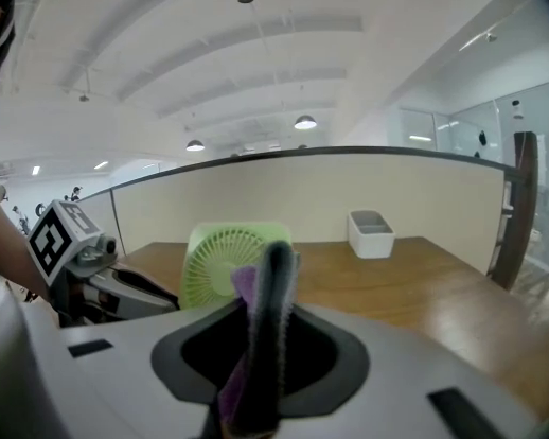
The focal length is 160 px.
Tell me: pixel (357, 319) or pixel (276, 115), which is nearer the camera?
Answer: pixel (357, 319)
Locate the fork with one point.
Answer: not in this picture
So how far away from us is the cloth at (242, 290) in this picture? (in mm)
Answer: ~99 millimeters
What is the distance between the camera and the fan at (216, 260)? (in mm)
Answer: ~168 millimeters
